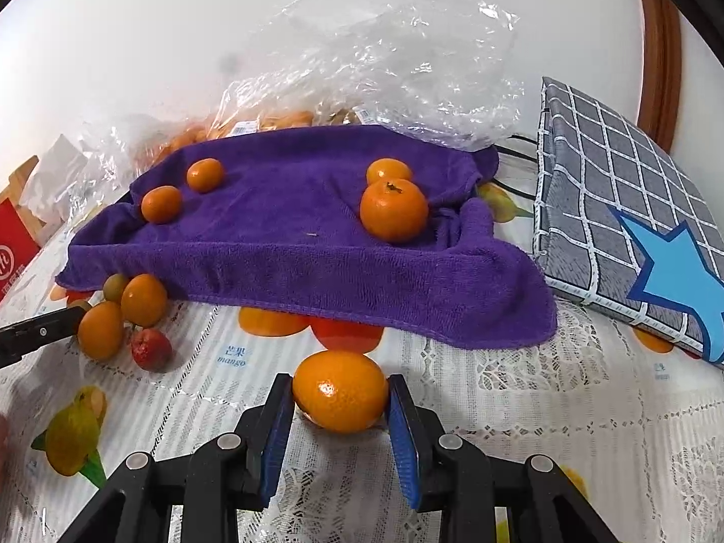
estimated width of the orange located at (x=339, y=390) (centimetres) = 3.5
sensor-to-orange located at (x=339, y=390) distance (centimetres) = 10.3
